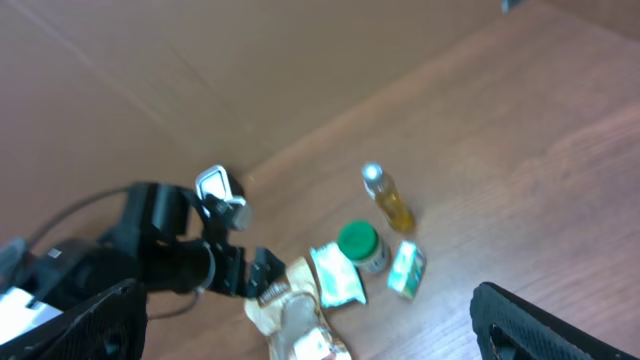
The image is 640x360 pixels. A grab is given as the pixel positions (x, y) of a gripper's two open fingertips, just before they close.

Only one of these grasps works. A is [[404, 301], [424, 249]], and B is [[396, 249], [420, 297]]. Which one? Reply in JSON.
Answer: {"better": "A", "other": "blocked"}

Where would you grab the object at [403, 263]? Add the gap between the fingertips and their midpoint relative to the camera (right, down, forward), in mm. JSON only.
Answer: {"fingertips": [[393, 261], [427, 271]], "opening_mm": 58, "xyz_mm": [150, 142, 524]}

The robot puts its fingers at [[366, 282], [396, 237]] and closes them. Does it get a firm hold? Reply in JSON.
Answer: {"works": false, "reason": "slips"}

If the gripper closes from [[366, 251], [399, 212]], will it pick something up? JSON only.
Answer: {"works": false, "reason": "finger_hits_object"}

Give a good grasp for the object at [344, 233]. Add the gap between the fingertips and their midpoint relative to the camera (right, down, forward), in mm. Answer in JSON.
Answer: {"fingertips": [[346, 262], [379, 229]], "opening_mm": 78, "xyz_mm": [78, 113, 549]}

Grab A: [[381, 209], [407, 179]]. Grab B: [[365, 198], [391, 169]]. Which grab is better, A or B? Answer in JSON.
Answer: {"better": "B", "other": "misses"}

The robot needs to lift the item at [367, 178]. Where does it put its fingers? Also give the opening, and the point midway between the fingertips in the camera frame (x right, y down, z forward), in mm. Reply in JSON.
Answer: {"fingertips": [[363, 195], [396, 175]], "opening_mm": 59, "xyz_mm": [97, 11, 498]}

